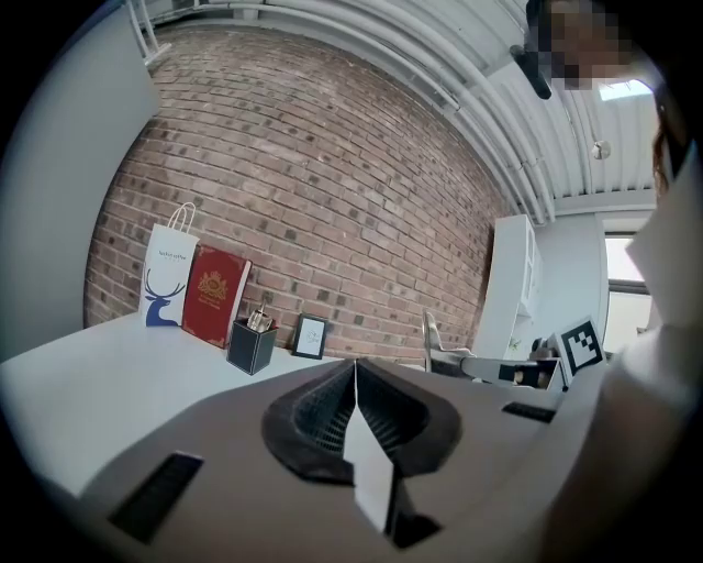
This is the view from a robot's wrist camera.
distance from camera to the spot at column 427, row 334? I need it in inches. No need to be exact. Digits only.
10

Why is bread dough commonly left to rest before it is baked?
Bread dough is left to rest so that the yeast can produce gas and make it rise.

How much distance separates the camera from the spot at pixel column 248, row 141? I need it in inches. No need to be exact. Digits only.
18

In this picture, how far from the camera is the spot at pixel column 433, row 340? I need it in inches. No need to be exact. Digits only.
9

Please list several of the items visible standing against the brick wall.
Paper bag, red book-like item, dark holder, small frame

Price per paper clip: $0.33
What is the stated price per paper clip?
$0.33

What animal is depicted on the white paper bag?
The white paper bag depicts a blue deer with antlers.

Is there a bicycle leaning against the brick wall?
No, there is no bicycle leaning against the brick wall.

